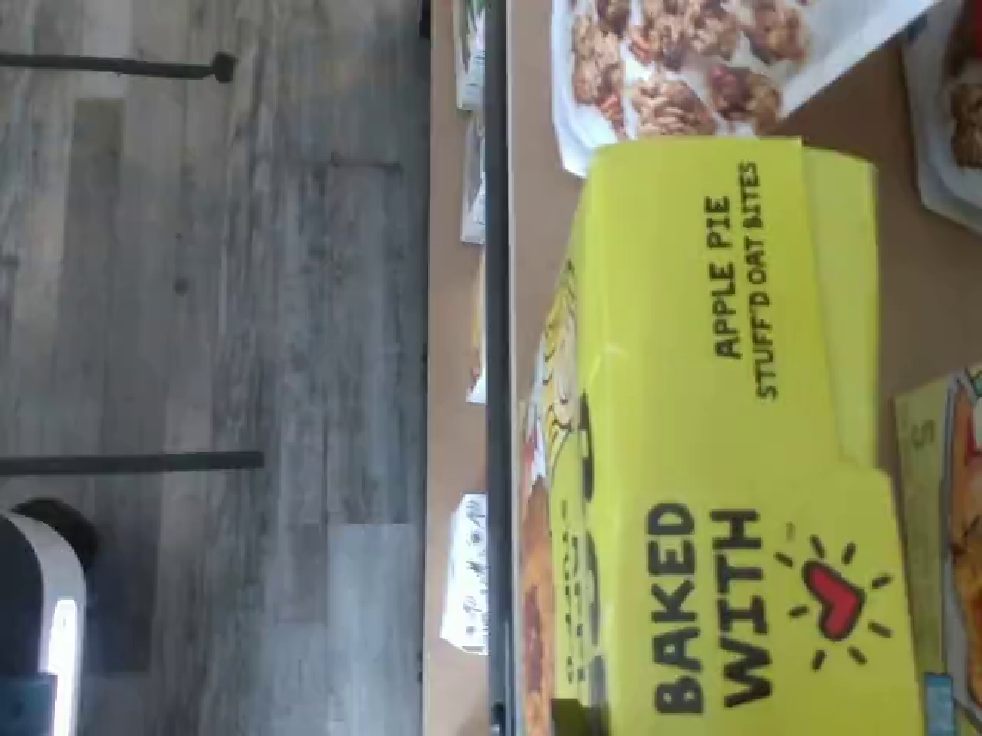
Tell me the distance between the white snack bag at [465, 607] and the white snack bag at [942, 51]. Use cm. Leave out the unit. 54.3
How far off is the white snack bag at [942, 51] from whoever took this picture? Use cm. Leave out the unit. 31.9
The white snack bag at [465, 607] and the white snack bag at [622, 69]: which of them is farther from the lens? white snack bag at [465, 607]
